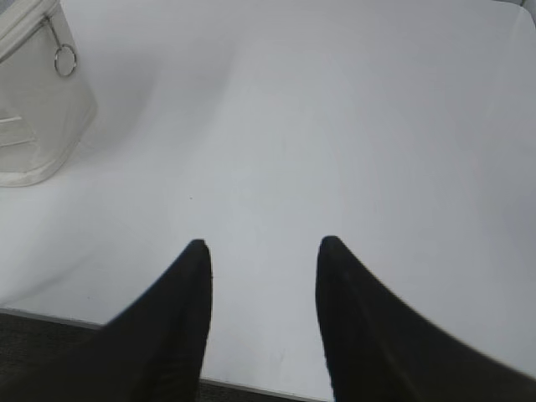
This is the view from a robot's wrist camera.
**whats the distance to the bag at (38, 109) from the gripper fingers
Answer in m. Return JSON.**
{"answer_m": 0.323}

